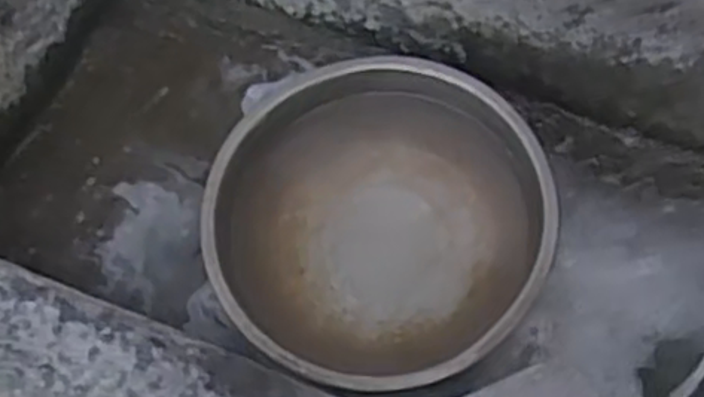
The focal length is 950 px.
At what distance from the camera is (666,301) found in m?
0.717

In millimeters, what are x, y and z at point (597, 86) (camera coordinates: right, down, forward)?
(189, -86, 731)

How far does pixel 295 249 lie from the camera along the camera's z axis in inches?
29.08

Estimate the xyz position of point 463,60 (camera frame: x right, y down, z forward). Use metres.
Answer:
(0.091, -0.112, 0.772)

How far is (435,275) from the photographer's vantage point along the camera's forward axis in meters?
0.733

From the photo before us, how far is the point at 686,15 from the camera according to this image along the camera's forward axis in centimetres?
64.4

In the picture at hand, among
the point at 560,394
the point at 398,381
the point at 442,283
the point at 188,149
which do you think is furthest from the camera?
the point at 188,149

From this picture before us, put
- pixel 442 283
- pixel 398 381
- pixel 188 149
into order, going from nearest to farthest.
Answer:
pixel 398 381
pixel 442 283
pixel 188 149

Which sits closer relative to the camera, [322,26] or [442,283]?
[442,283]

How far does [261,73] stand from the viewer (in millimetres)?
827

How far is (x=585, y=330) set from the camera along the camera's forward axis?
2.330ft

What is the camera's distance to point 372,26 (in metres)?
0.791

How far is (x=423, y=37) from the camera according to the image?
30.65 inches

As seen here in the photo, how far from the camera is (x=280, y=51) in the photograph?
837mm

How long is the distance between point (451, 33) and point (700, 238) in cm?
25.1

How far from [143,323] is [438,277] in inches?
9.72

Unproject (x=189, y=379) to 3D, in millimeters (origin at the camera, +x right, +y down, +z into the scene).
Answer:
(-94, 106, 555)

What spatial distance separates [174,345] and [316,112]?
250 millimetres

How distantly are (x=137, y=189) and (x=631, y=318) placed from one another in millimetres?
410

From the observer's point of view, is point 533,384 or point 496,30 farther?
point 496,30

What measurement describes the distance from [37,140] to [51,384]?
0.320 metres

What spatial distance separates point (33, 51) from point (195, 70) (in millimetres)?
135
